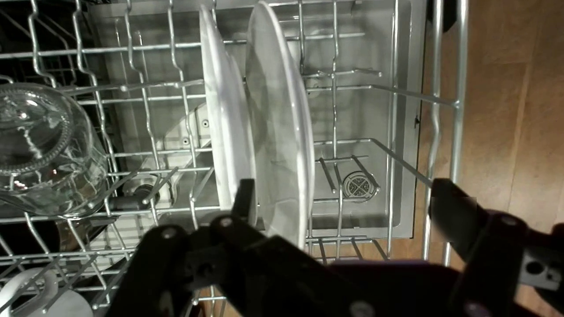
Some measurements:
Question: What is the distance between the dishwasher rack near column 457, row 103 and the spot at pixel column 159, row 279, measured point to point (millimeters)? Answer in a sentence.
Answer: It comes to 175 mm.

Question: What distance is the spot at pixel column 542, row 261 from the camera at (millimeters)? Answer in a sentence.
Answer: Its depth is about 111 mm.

Question: The dishwasher rack near column 457, row 103 — depth (millimeters)? Answer in a sentence.
Answer: That's 182 mm.

Question: Estimate, in the real 3D scene, the distance from the spot at pixel column 534, row 64 to the spot at pixel column 216, row 276. Measure in millimeters. Tell me briefly.
Answer: Around 1059 mm.

